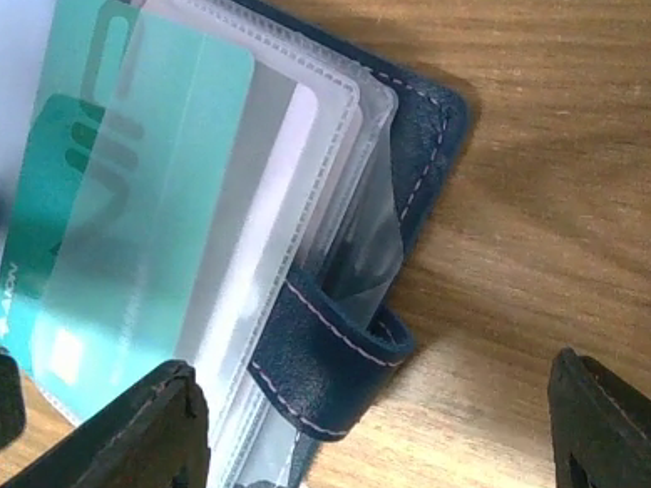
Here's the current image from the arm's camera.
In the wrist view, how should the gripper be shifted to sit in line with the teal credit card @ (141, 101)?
Approximately 4.6 cm left and 2.8 cm up.
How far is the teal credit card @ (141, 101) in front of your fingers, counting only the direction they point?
Something like 4.9 cm.
